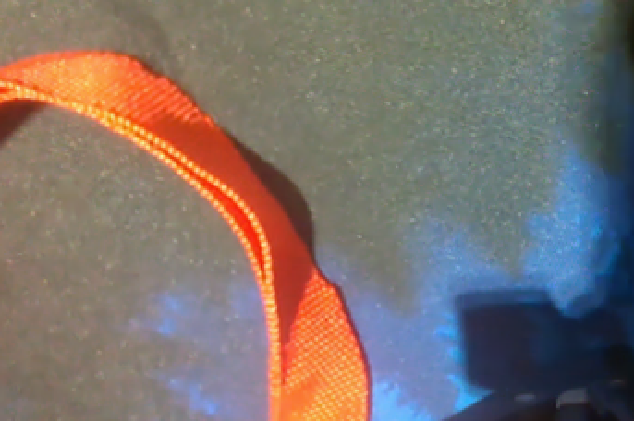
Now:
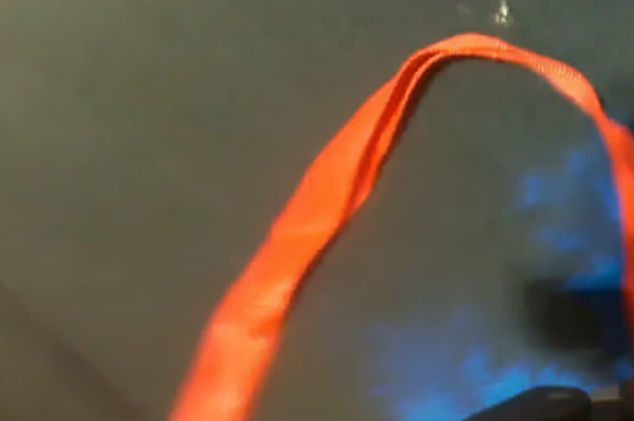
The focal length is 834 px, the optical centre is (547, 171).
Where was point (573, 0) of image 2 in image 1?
[318, 63]
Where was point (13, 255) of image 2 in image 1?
out of view
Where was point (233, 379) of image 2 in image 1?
out of view
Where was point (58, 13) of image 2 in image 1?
out of view
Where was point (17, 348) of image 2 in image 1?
out of view
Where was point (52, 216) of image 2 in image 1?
out of view
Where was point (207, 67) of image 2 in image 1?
out of view
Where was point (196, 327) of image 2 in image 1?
out of view
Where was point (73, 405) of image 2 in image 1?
out of view
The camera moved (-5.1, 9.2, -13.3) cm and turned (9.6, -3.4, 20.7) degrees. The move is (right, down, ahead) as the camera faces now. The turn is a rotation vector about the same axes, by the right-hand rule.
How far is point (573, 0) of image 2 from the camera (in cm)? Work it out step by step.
Same point in image 1: (318, 63)
Lens distortion: small
Without the rotation = (318, 63) rotated by (-9.6, 3.4, -20.7) degrees = (371, 279)
Shift in y = 279 - 0 = 279 px
Pixels from centre = 279 - 171 = 108 px
Depth = (focal length · move down - pixels from centre · move ahead) / shift = (834 · 9.2 - 108 · (-13.3)) / 279 = (7672.8 - (-1436.4)) / 279 = 9109.2 / 279 = 32.6 cm
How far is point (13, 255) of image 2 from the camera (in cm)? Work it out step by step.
Same point in image 1: out of view, so can't triangulate
Estimated depth ≈ 33.9 cm
